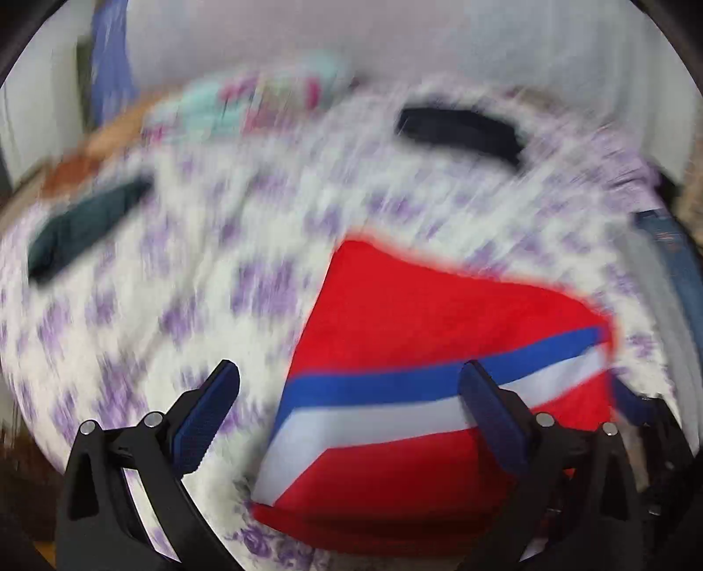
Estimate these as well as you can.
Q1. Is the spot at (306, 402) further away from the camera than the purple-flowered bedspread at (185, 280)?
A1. nope

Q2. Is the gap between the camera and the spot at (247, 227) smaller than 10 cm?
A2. nope

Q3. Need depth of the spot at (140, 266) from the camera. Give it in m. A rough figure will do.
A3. approximately 0.20 m

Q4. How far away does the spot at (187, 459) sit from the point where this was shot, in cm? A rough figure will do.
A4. approximately 6 cm

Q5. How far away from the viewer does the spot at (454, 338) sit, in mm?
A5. approximately 123 mm

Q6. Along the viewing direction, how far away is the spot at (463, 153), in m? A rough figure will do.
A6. approximately 0.39 m

